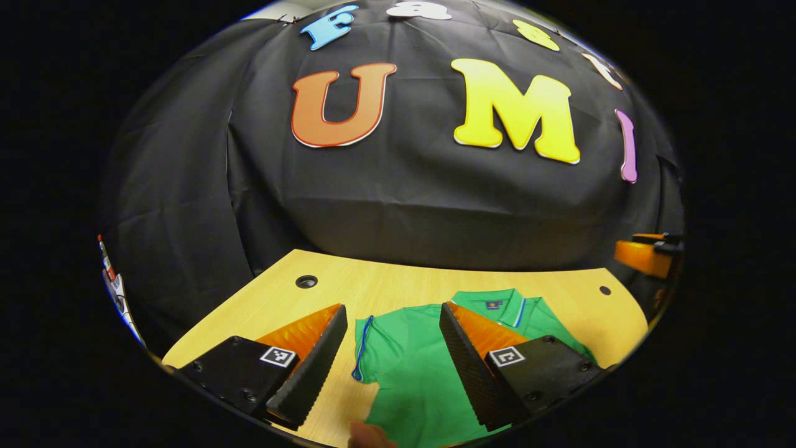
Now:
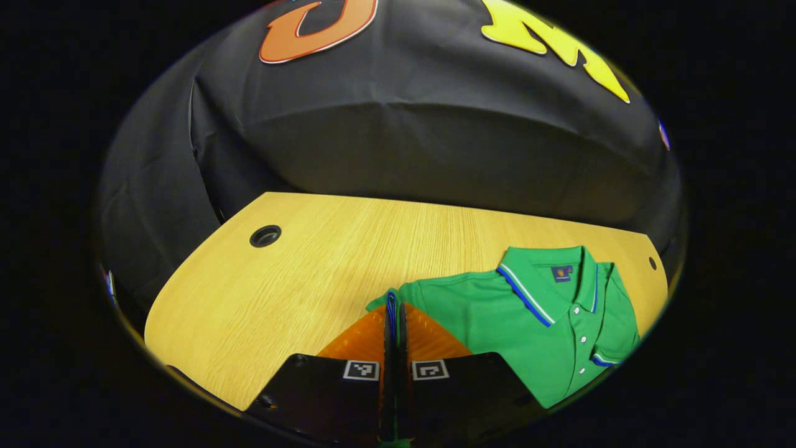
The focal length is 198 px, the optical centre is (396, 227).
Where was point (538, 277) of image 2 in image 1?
[474, 307]
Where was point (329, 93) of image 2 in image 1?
[349, 189]
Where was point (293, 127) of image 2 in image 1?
[323, 208]
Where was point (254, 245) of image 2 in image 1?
[299, 287]
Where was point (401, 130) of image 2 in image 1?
[395, 220]
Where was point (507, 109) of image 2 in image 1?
[461, 205]
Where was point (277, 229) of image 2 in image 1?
[314, 278]
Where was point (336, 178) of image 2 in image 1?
[351, 246]
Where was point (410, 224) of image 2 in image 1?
[399, 279]
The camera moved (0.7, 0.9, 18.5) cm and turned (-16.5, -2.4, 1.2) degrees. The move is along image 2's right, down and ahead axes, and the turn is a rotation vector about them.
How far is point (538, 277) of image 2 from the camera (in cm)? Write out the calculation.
Match in image 1: (474, 307)
Lens distortion: too large to triangulate
Depth by eye ≈ 16.7 cm
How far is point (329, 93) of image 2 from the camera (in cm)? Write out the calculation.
Match in image 1: (349, 189)
Lens distortion: too large to triangulate
Depth by eye ≈ 22.8 cm
